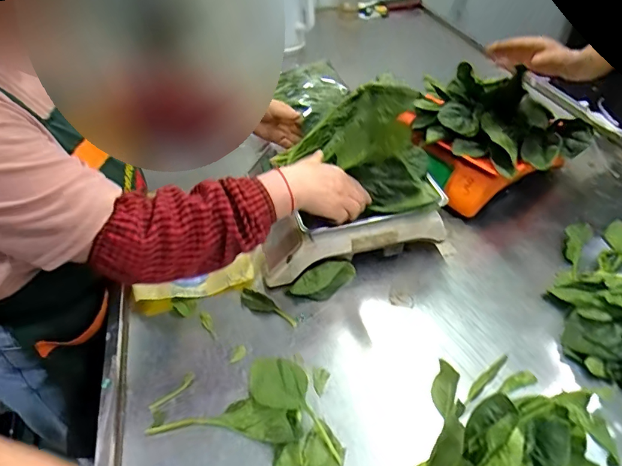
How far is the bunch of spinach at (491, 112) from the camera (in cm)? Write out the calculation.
Edges: (424, 78), (594, 139)
Physical span ≈ 31.7 cm
Span in pixels = √((594 - 424)² + (139 - 78)²) = 181 px
Focal length ≈ 440 px
Distance from the camera = focal length × physical span / span in pixels = 440 × 31.7 / 181 = 77.1 cm
